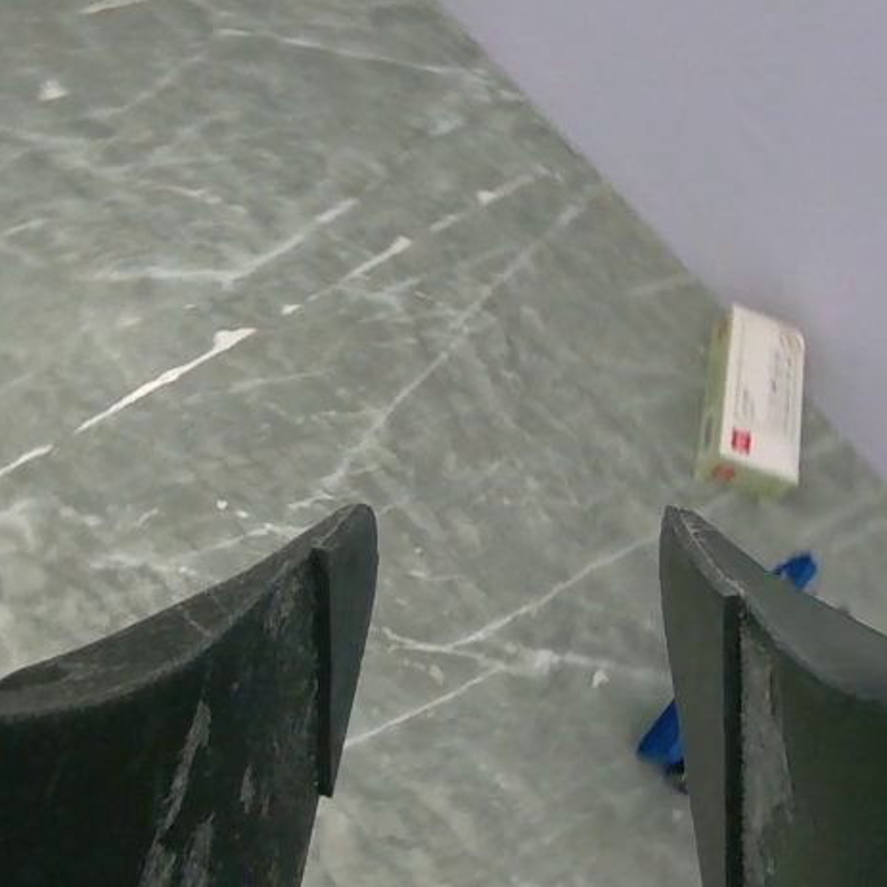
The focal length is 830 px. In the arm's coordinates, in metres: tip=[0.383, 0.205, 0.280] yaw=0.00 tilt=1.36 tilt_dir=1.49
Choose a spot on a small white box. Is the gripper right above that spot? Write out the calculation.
Small white box: at (757, 397)
Spot straight below the gripper: (304, 719)
Error right in the picture ≈ 0.237 m
Error up in the picture ≈ 0.195 m
Picture right, in the arm's axes = (cos(yaw), sin(yaw)) = (cos(0.00), sin(0.00)) = (1.000, 0.000)
Picture up, in the arm's axes = (-sin(yaw), cos(yaw)) = (0.000, 1.000)
Move = error right × picture right + error up × picture up = 0.237 × (1.000, 0.000) + 0.195 × (0.000, 1.000) = (0.237, 0.195) m
New position = tip + move = (0.383, 0.205) + (0.237, 0.195) = (0.620, 0.400) m
Distance to move = √(0.237² + 0.195²) = 0.307 m
Lined up (within 0.02 m)? 0.307 ≥ 0.02, so no
